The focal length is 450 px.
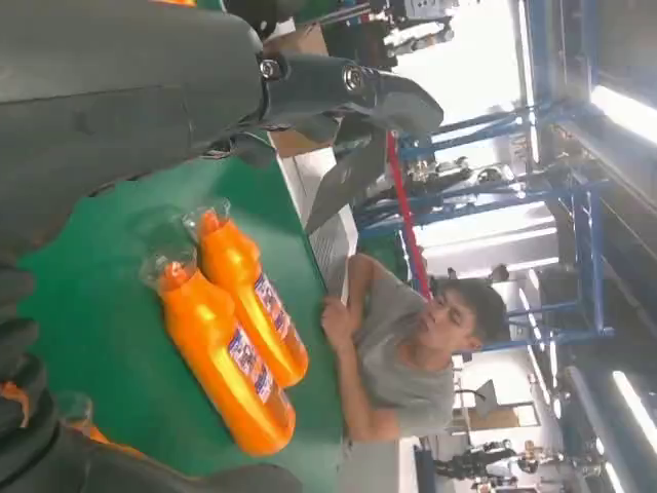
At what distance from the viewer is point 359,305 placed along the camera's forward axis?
1182 millimetres

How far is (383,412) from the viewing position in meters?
1.008

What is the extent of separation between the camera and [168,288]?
0.433 meters

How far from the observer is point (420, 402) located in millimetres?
1038

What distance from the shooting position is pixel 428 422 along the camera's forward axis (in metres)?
1.033

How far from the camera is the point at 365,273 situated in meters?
1.228

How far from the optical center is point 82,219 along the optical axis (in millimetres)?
385
